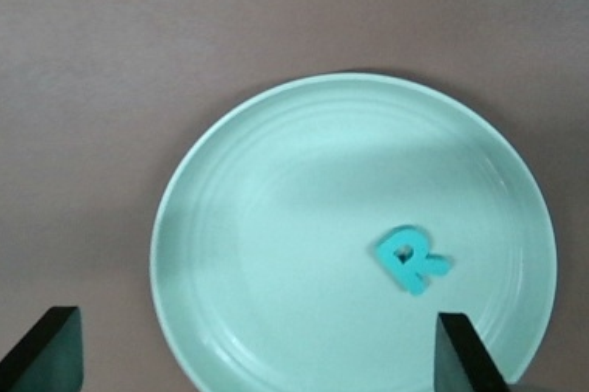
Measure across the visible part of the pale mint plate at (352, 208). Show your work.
Physical size ≈ 19.8 cm
Edge pixels: (197, 385), (504, 141)
Size in pixels = √((504 − 197)² + (385 − 141)²) = 392 px
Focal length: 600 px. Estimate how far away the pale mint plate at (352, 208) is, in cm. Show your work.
Distance from the camera = focal length × physical size ÷ size in pixels = 600 × 19.8 ÷ 392 = 30.3 cm
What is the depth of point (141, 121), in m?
0.32
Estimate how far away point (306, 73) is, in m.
0.31
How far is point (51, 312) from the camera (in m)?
0.14
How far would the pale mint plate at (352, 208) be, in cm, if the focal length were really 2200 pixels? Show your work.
Distance from the camera = focal length × physical size ÷ size in pixels = 2200 × 19.8 ÷ 392 = 111.1 cm
